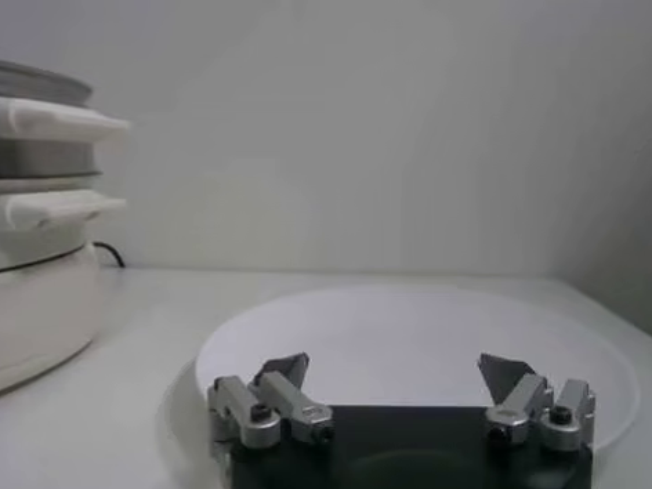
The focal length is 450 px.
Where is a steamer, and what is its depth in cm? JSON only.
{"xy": [8, 278], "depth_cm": 30.5}
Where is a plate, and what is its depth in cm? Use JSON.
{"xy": [410, 339], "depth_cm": 42.8}
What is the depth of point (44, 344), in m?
0.332
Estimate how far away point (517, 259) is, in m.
0.676
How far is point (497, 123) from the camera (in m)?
0.629
